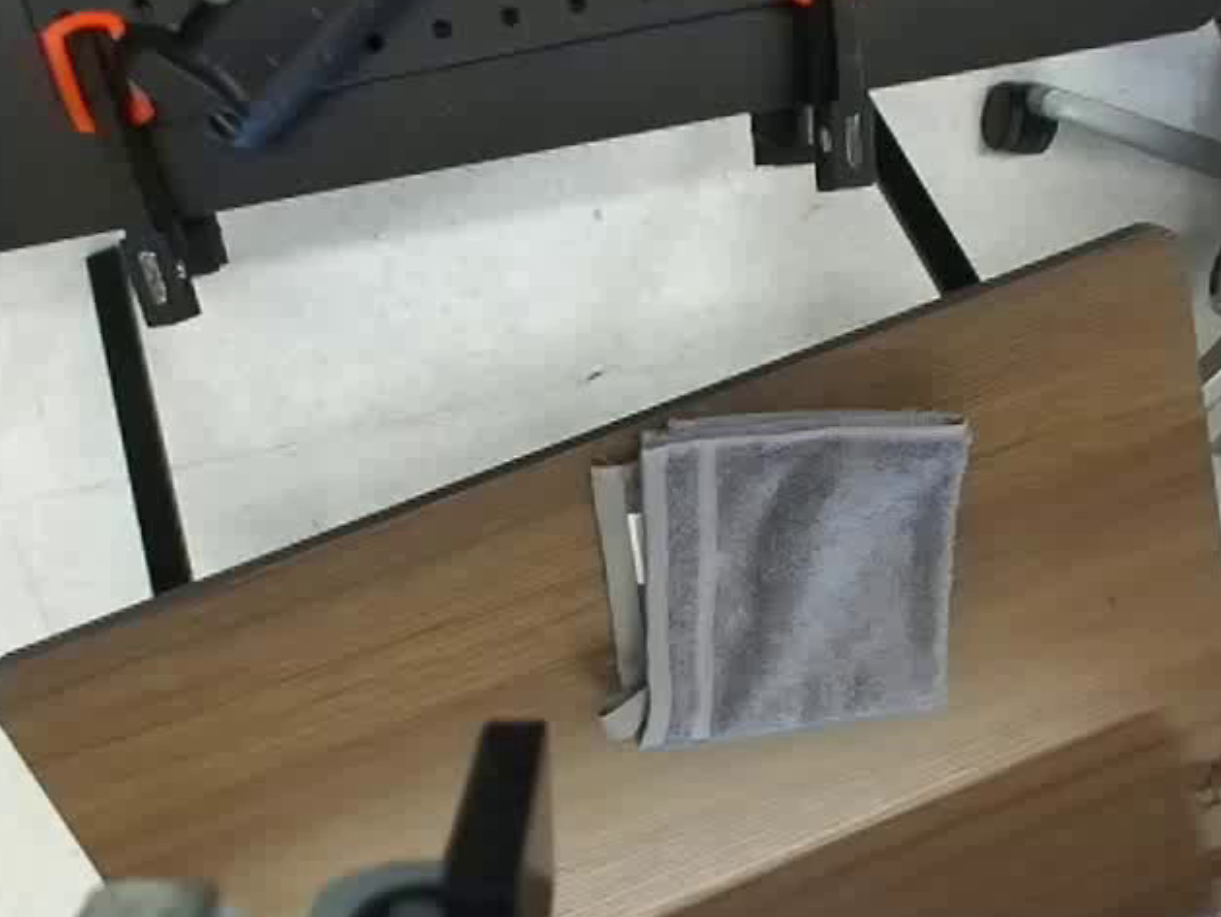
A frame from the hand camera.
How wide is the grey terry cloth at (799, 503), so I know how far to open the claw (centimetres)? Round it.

18 centimetres wide.

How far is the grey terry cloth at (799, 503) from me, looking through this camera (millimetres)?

Around 741 millimetres.

